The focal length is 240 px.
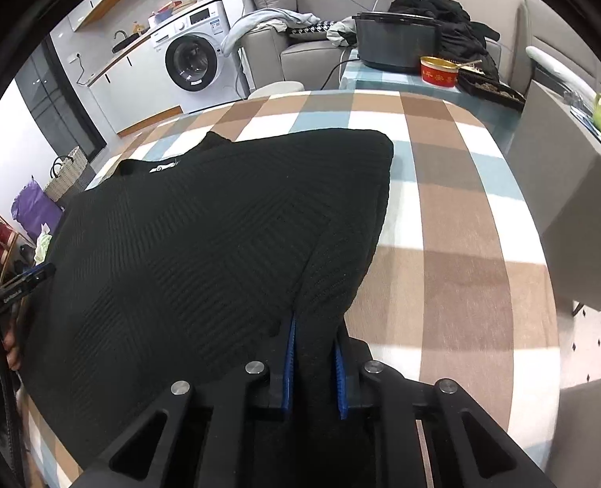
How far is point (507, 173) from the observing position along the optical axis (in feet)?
0.541

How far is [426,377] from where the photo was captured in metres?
0.099

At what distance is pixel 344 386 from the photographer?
0.069 metres

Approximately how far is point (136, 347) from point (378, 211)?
7.29 inches

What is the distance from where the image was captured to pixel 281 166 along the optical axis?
0.187m

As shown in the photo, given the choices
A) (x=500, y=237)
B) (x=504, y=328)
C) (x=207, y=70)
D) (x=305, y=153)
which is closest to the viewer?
(x=504, y=328)

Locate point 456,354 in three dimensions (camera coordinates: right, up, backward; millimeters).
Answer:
(86, -59, -102)

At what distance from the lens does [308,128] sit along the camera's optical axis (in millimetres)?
247

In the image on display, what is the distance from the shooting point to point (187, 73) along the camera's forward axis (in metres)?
1.406

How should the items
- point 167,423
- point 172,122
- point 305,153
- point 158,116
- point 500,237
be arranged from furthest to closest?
point 158,116 → point 172,122 → point 305,153 → point 500,237 → point 167,423

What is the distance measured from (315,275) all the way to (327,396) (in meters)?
0.060

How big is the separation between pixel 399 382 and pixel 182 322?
122mm

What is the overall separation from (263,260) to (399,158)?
14.9cm

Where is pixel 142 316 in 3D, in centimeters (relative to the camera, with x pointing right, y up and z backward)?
(-10.9, -4.7, -13.3)

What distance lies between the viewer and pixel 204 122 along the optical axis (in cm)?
32.0

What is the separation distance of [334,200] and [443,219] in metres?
0.080

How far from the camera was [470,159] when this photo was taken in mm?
181

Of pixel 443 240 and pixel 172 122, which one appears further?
pixel 172 122

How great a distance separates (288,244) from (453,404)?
0.120 metres

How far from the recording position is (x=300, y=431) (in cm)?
8.4

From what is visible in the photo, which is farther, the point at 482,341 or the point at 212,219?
the point at 212,219

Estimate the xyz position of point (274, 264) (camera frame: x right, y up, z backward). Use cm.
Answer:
(-1.5, -1.2, -14.0)
